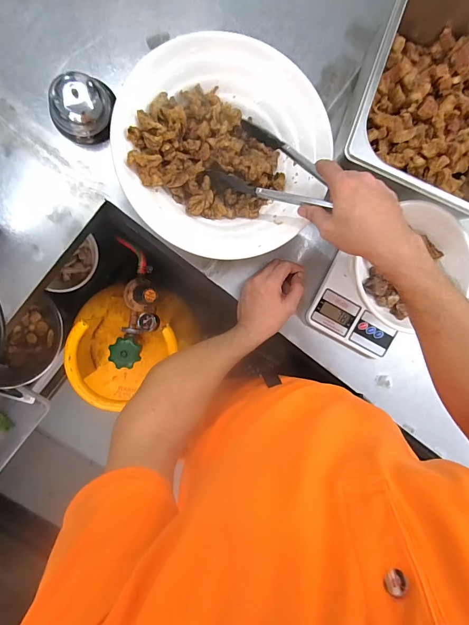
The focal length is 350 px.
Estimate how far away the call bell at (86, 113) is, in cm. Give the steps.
Opposite edges: (80, 72), (80, 145)
Actual span ≈ 10.2 cm
Span in pixels = 145 − 72 = 73 px
Distance = focal length × actual span / span in pixels = 350 × 10.2 / 73 = 48.9 cm
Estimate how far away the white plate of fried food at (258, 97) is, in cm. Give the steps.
Opposite edges: (221, 31), (221, 259)
Actual span ≈ 32.1 cm
Span in pixels = 259 − 31 = 228 px
Distance = focal length × actual span / span in pixels = 350 × 32.1 / 228 = 49.3 cm
